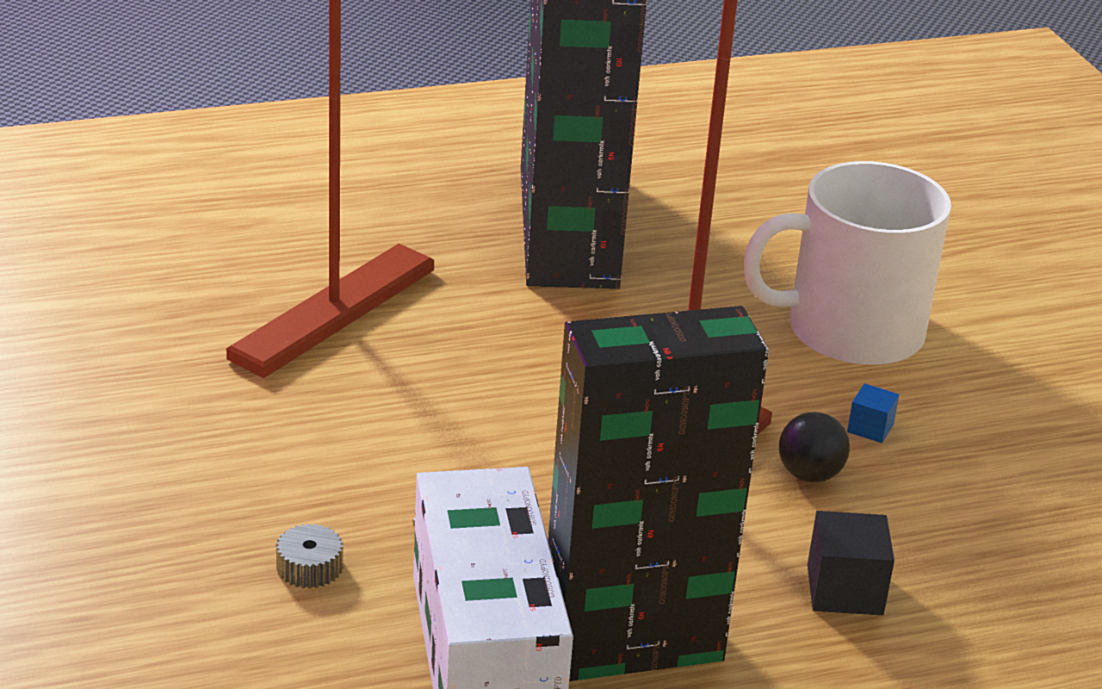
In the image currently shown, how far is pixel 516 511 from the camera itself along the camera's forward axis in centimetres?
103.6

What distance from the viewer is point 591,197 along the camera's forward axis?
1.303 m

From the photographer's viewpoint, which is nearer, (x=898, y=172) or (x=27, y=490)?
(x=27, y=490)

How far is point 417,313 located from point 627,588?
34.5cm

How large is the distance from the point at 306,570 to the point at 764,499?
26.3 centimetres

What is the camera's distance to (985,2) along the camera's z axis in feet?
11.642

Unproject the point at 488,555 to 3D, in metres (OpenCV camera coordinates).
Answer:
(-0.030, 0.101, 1.006)

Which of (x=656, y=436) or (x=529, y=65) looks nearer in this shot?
(x=656, y=436)

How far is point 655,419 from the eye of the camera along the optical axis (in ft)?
3.138

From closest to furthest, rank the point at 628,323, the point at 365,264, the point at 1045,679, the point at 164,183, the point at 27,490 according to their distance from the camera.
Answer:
the point at 628,323 < the point at 1045,679 < the point at 27,490 < the point at 365,264 < the point at 164,183

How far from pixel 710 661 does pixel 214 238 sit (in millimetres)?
487

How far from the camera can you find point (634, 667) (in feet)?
3.420

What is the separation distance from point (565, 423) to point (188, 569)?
24.1 centimetres

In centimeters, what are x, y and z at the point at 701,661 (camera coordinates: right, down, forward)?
(7.6, 16.0, 105.2)

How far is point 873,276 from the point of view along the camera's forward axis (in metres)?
1.252

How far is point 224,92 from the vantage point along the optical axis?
3111mm

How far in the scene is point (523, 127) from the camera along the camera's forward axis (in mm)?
1432
